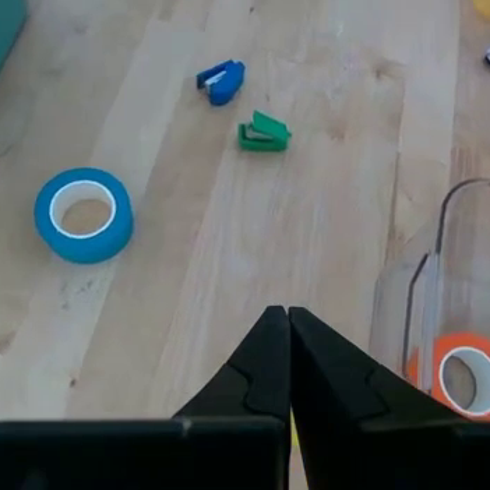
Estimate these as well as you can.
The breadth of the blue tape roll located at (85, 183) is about six centimetres.
